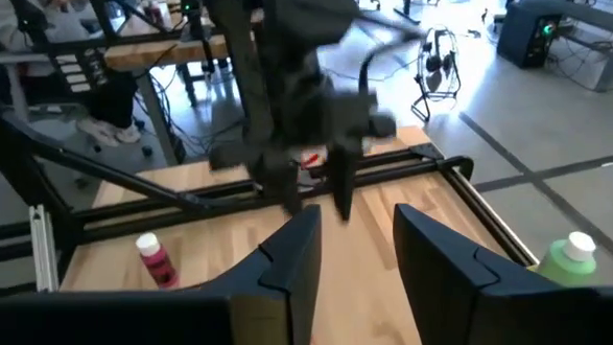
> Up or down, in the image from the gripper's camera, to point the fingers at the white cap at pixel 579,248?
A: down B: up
A: down
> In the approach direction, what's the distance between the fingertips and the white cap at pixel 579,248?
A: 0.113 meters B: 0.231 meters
B: 0.231 meters
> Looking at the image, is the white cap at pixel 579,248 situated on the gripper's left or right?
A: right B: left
A: right
